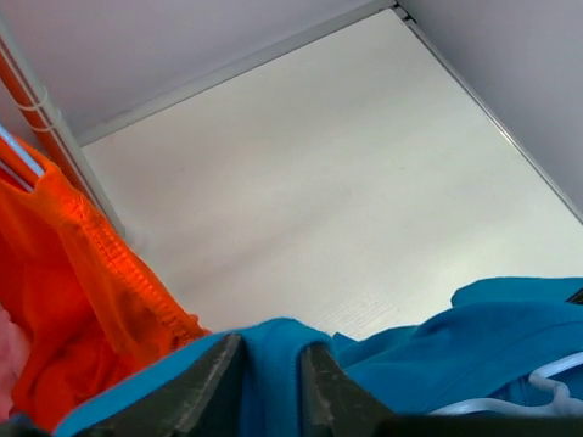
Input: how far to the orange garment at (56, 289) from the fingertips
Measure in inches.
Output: roughly 15.7 in
